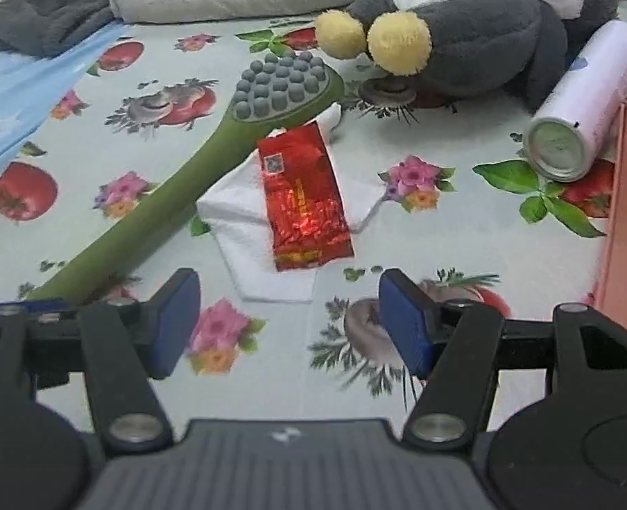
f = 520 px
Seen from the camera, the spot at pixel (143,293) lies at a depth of 36.0 cm.
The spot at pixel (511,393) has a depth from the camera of 26.7 cm.
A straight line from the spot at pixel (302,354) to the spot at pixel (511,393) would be 12.6 cm long.
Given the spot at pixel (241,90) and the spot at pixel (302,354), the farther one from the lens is the spot at pixel (241,90).
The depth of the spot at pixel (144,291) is 36.1 cm.
